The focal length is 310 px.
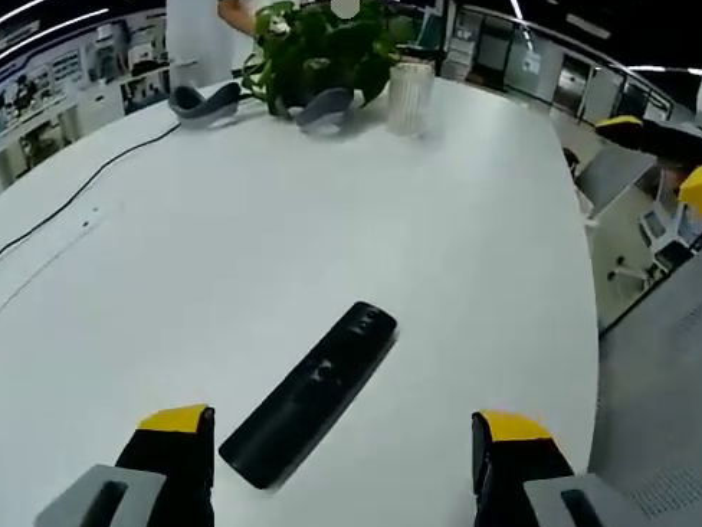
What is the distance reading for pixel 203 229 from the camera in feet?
0.974

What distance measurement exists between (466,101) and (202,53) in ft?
8.409

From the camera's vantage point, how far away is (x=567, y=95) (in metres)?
4.677

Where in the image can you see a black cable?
(28, 233)

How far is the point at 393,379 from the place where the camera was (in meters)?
0.199

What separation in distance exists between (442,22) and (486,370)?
1896 millimetres

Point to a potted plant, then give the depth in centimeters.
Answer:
[320,49], 47.7 centimeters

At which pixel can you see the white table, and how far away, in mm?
(230, 236), 291 mm

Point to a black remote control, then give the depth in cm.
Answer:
[310, 395], 17.3 cm

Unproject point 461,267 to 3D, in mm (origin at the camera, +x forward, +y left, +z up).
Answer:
(287, -109, -4)

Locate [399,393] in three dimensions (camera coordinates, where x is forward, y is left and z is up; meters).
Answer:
(0.191, -0.033, -0.088)

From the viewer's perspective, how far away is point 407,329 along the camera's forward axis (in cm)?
23.0

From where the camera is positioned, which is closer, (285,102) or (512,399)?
(512,399)

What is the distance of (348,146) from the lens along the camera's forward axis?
1.563 feet

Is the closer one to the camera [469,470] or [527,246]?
[469,470]

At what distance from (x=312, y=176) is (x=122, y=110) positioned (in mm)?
2435

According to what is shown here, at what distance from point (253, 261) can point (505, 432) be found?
0.798ft

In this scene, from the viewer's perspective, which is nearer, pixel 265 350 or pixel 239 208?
pixel 265 350

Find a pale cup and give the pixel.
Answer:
[407,108]

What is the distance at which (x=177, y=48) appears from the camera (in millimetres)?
2212

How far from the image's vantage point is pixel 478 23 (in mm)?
4424

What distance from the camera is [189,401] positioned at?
16.9cm
